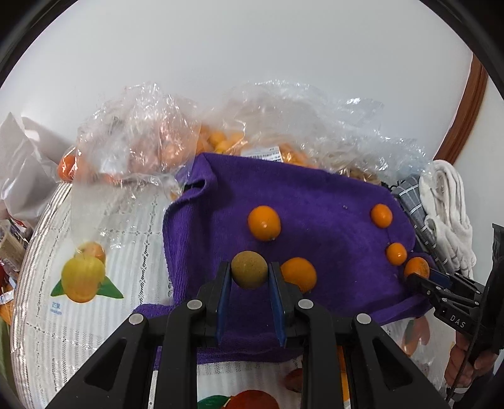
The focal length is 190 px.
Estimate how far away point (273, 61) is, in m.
0.23
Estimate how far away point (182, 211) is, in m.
0.16
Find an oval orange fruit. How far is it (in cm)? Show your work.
Pixel: (265, 225)
Edge pixels: (260, 205), (268, 240)
Size in pixels = sqrt((268 - 260)^2 + (240 - 205)^2) = 36 px
Physical size ≈ 3.5 cm
Depth = focal length * physical size / size in pixels = 190 * 3.5 / 36 = 18.5 cm
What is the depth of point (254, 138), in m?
0.25
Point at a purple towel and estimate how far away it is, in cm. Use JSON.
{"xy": [323, 209], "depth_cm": 25.4}
